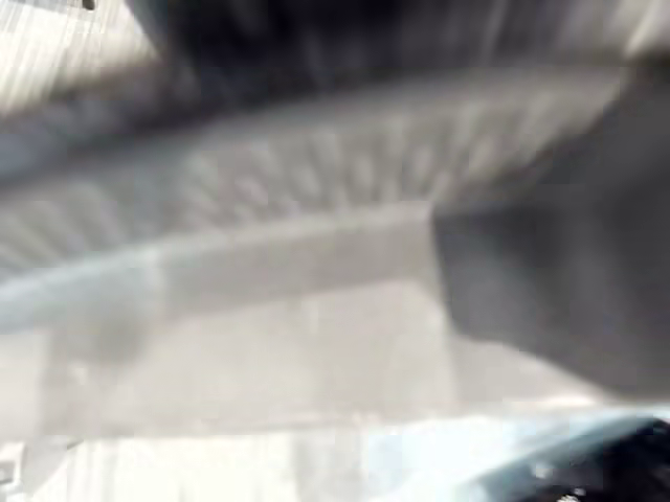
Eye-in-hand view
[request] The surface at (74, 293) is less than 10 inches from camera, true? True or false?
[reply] true
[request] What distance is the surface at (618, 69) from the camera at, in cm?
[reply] 8.9 centimeters
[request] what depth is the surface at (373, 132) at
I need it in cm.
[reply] 10.9 centimeters
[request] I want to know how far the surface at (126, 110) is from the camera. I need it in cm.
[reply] 9.6 centimeters
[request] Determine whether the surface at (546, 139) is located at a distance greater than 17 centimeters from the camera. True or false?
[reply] false
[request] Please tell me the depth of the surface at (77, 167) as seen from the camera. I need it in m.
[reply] 0.111 meters
